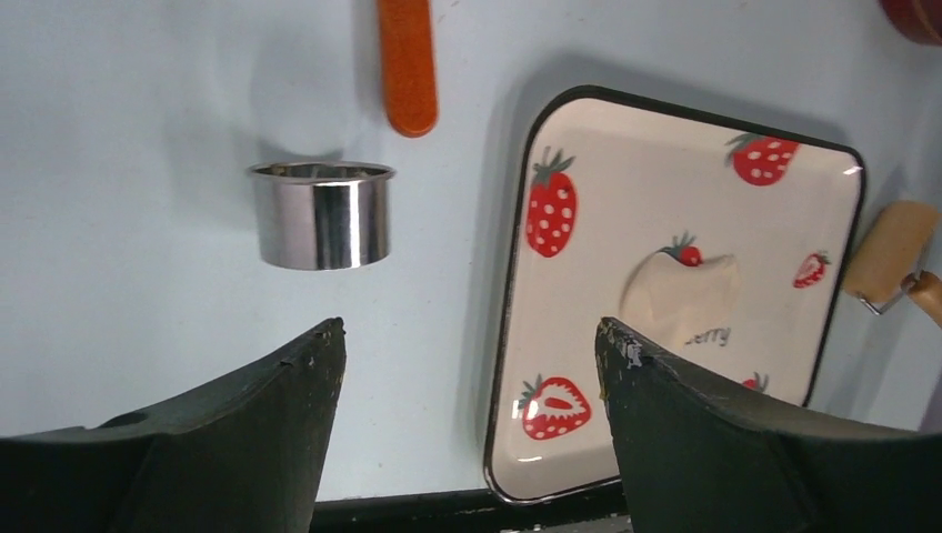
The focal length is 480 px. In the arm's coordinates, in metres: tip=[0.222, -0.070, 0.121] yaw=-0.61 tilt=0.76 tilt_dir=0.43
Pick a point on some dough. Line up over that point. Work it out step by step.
Dough: at (678, 300)
Where the gripper would land: (376, 259)
Offset right in the image ~ 0.219 m
Offset up in the image ~ -0.052 m
Image right, in the arm's axes = (cos(yaw), sin(yaw)) = (cos(-0.61), sin(-0.61)) = (0.820, -0.573)
Image up, in the arm's axes = (-sin(yaw), cos(yaw)) = (0.573, 0.820)
Move = offset right * image right + offset up * image up = 0.219 * (0.820, -0.573) + (-0.052) * (0.573, 0.820) = (0.150, -0.168) m
Target = tip + move = (0.222, -0.070) + (0.150, -0.168) = (0.372, -0.238) m
Distance to move = sqrt(0.150**2 + (-0.168)**2) = 0.225 m
Lined up before the move (within 0.02 m)? 0.225 >= 0.02, so no
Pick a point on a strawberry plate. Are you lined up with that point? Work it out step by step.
Strawberry plate: at (688, 208)
Where the gripper would land: (376, 259)
Offset right in the image ~ 0.225 m
Offset up in the image ~ 0.015 m
Image right, in the arm's axes = (cos(yaw), sin(yaw)) = (cos(-0.61), sin(-0.61)) = (0.820, -0.573)
Image up, in the arm's axes = (-sin(yaw), cos(yaw)) = (0.573, 0.820)
Move = offset right * image right + offset up * image up = 0.225 * (0.820, -0.573) + 0.015 * (0.573, 0.820) = (0.193, -0.117) m
Target = tip + move = (0.222, -0.070) + (0.193, -0.117) = (0.415, -0.187) m
Distance to move = sqrt(0.193**2 + (-0.117)**2) = 0.226 m
Lined up (within 0.02 m)? 0.226 >= 0.02, so no
